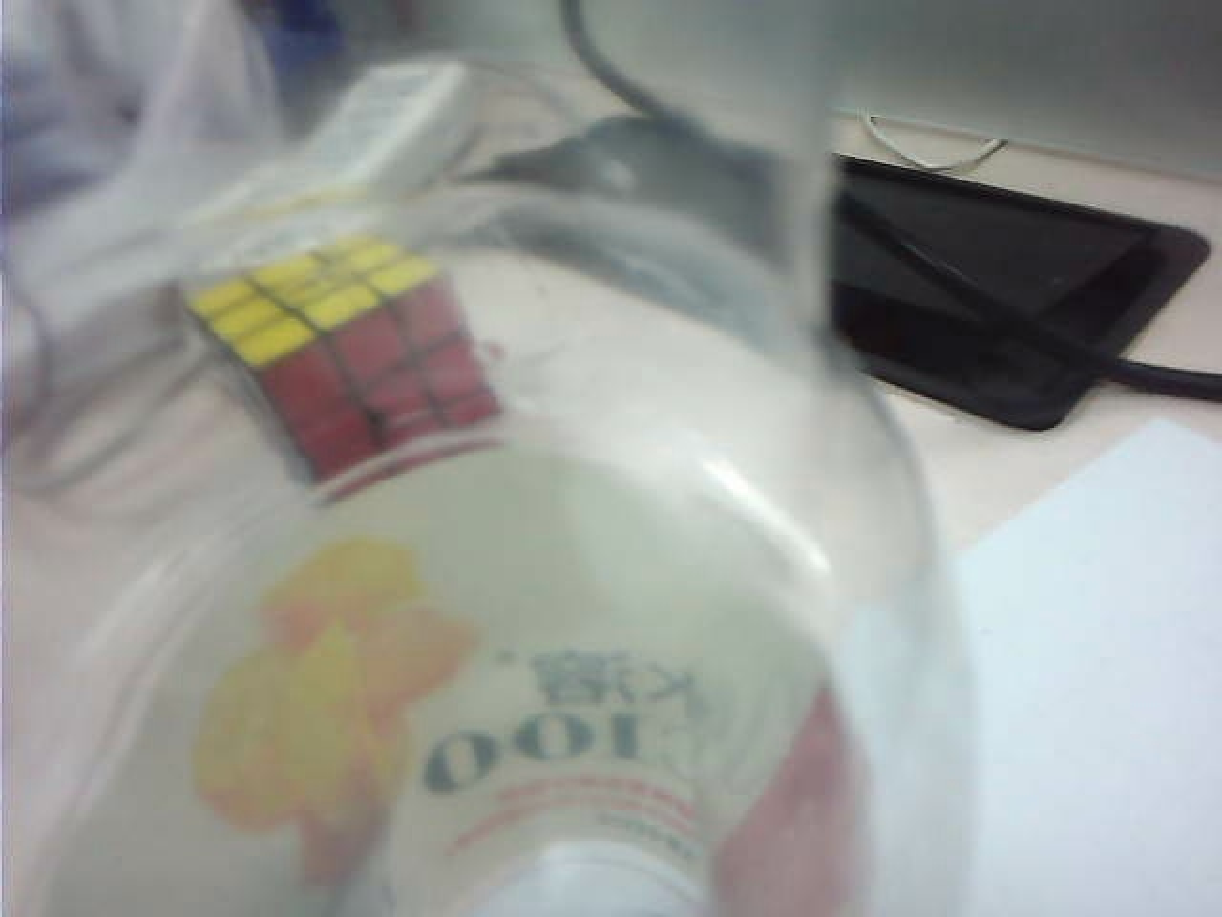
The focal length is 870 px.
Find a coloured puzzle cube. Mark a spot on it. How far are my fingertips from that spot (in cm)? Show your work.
Where the fingertips would meet: at (540, 793), depth ≈ 9.6 cm
Coloured puzzle cube: at (350, 335), depth ≈ 21.9 cm
Ahead = object depth − fingertip depth = 21.9 − 9.6 = 12.3 cm
Right of the fingertips ≈ -5.9 cm
Down from the fingertips ≈ -6.7 cm
Straight-line distance = √(ahead² + right² + down²) = √(12.3² + (-5.9)² + (-6.7)²) = 15.2 cm
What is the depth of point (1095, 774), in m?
0.16
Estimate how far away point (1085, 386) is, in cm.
23.3
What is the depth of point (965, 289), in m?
0.24
